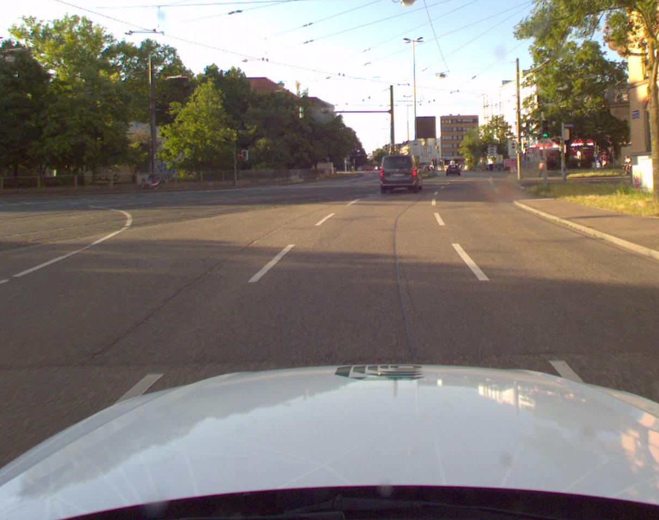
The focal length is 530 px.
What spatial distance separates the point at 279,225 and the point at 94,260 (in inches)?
186

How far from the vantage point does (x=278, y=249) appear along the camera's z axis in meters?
9.53

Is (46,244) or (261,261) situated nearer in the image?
(261,261)

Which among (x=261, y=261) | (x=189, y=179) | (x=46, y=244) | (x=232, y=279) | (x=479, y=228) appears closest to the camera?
(x=232, y=279)

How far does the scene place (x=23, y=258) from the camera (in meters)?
9.17

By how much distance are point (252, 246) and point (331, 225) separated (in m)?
3.20

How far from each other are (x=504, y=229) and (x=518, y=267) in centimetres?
404

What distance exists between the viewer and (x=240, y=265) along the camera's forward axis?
814 centimetres

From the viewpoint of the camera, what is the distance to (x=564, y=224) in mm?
11965

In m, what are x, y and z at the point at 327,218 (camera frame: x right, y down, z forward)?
(-0.02, -1.13, 14.14)

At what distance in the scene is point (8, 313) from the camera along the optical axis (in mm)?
6019

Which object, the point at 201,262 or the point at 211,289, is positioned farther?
the point at 201,262

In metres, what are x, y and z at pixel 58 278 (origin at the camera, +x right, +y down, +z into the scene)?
(-3.63, 0.19, 7.67)

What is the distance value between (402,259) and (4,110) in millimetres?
43944

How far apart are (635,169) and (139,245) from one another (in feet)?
60.4

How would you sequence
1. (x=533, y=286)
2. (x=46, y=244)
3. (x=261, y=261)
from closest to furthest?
(x=533, y=286) → (x=261, y=261) → (x=46, y=244)

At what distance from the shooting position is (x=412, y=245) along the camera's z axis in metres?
9.38

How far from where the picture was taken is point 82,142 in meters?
42.9

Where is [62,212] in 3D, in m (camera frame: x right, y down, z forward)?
(-9.34, -1.78, 19.53)

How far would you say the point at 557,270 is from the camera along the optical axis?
7.15m

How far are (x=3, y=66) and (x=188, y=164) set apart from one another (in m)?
15.0

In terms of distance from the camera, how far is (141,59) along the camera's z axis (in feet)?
247

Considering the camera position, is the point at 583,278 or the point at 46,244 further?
the point at 46,244
